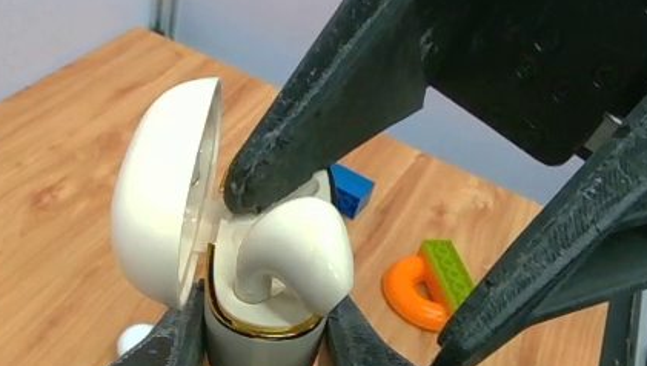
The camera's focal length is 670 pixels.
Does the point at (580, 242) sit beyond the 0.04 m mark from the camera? Yes
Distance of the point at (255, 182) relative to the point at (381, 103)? Approx. 0.039 m
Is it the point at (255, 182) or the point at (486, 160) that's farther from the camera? The point at (486, 160)
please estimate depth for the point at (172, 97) Approx. 0.121 m
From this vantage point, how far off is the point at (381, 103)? Approx. 0.140 m
